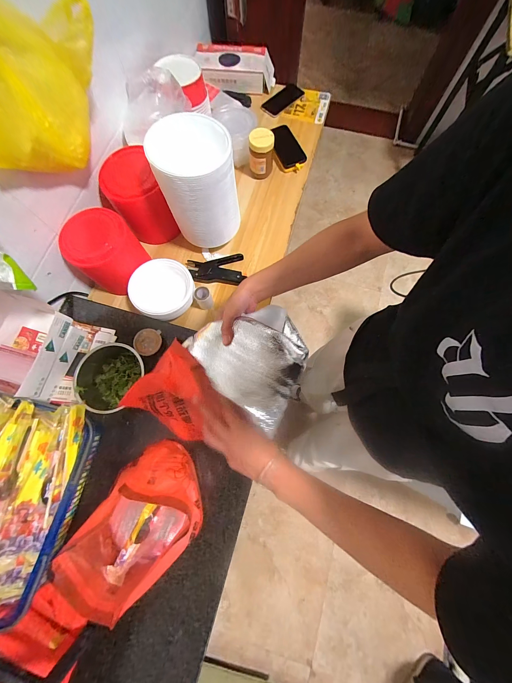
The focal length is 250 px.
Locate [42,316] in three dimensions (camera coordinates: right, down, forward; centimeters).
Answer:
(-49.0, -5.7, 58.5)

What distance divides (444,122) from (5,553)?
2.26m

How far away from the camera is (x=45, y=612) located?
474 millimetres

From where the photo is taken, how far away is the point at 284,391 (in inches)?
17.33

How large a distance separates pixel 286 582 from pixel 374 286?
150.5 cm

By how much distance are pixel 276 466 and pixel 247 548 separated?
3.645ft

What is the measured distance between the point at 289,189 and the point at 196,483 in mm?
850

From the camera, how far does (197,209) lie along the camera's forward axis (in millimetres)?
574

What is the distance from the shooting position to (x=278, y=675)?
102.9 cm

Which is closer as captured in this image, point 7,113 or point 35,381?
point 7,113

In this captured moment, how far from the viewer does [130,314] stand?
0.64 metres

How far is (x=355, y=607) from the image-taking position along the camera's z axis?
1062 mm

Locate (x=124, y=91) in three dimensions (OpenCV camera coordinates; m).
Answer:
(-0.339, -0.646, 0.658)

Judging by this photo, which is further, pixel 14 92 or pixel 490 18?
pixel 490 18

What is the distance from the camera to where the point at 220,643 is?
1066 mm

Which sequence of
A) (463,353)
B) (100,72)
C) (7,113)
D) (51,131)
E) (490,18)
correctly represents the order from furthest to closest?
(490,18) > (100,72) > (51,131) > (7,113) > (463,353)

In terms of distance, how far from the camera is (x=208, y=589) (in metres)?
0.49

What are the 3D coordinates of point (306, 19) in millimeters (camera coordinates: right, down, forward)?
(311, -2003, 1583)

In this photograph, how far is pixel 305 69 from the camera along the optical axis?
6.563ft

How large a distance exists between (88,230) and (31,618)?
0.77 meters

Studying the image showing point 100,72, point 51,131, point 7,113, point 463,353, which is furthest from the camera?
point 100,72

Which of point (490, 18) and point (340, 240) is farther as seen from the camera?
point (490, 18)

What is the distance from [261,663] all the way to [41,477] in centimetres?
130.5
